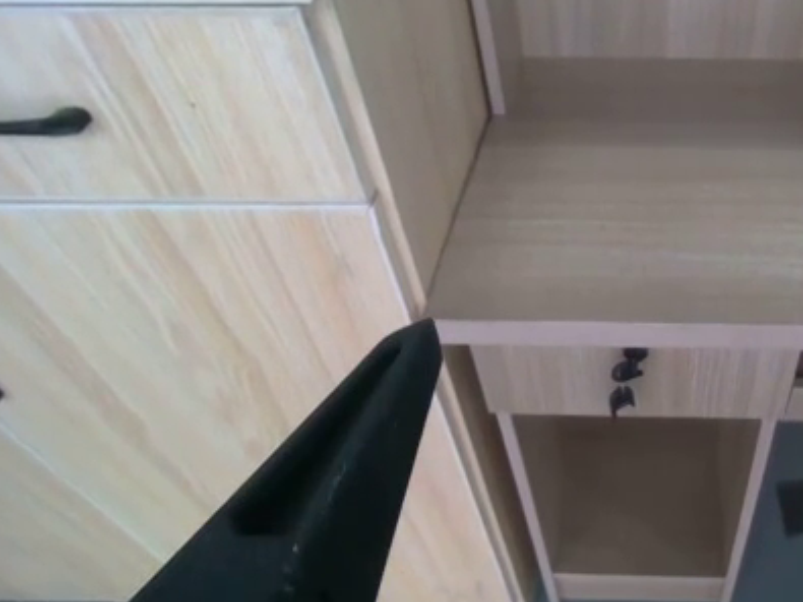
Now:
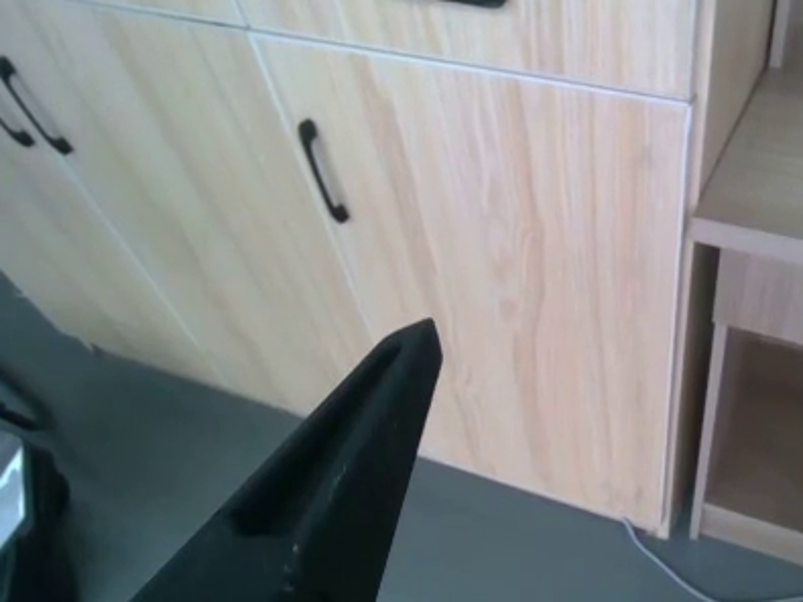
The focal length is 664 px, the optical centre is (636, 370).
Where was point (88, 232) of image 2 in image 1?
out of view
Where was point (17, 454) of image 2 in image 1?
out of view
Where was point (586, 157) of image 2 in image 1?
[272, 280]
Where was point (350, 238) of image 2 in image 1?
[16, 416]
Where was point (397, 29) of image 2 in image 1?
out of view
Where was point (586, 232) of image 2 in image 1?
[308, 356]
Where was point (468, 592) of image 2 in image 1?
out of view
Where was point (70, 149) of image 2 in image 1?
out of view
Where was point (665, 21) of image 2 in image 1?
[301, 120]
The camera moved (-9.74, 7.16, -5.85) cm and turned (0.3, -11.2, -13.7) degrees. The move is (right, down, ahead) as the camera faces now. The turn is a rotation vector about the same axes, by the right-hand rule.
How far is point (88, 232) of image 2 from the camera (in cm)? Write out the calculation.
Match in image 1: out of view, so can't triangulate
Estimated depth ≈ 88.3 cm
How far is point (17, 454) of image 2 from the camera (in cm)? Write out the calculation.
Match in image 1: out of view, so can't triangulate
Estimated depth ≈ 86.3 cm
